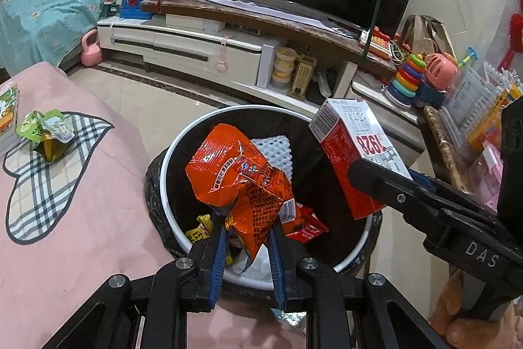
1. The orange snack wrapper @ (228, 172): how long?
around 58 mm
2. Which of these is closer to the viewer: the orange snack wrapper @ (228, 172) or the round trash bin?
the orange snack wrapper
3. Estimate how far the round trash bin @ (343, 248) lies from the orange snack wrapper @ (228, 172) in the physical scene.
around 146 mm
